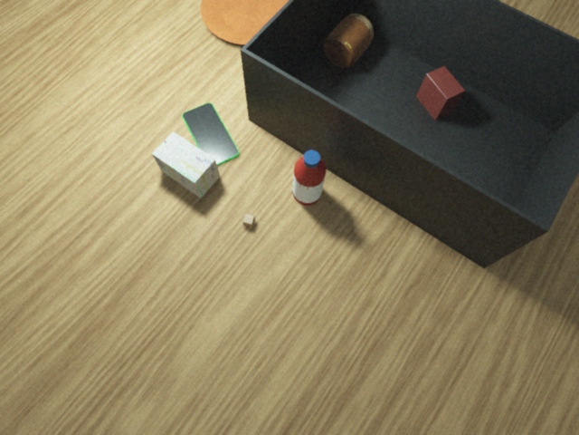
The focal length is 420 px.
depth from camera for the box at (186, 164)
Answer: 33.2 in.
depth from camera for the jar at (348, 40)
Answer: 37.5 in.
depth from camera for the bottle at (308, 178)
Answer: 31.2 in.
depth from camera for the spot at (185, 123)
Answer: 37.7 in.
depth from camera for the spot at (156, 408)
Answer: 29.3 in.
depth from camera for the spot at (559, 95)
Answer: 35.3 in.
How far back from the lens is the spot at (181, 258)?
Answer: 33.3 in.
